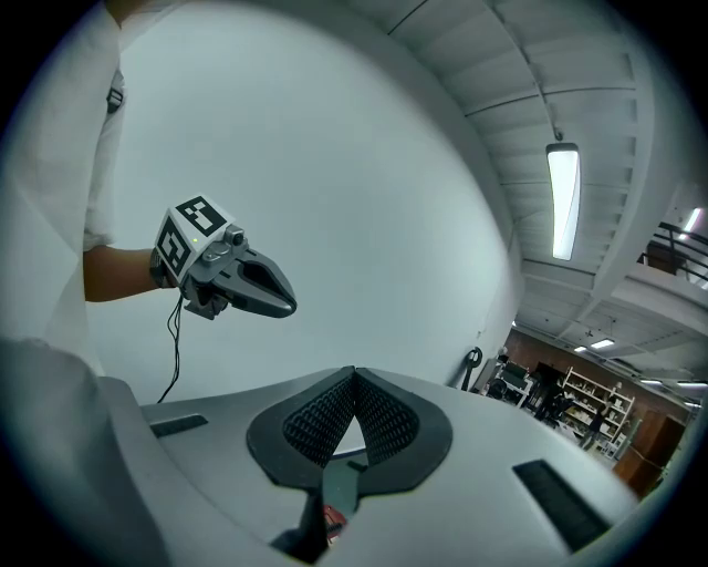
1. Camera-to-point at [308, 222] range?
481 mm.
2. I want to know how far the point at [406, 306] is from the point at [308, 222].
571 mm.
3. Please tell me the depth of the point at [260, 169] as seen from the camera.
376 mm.
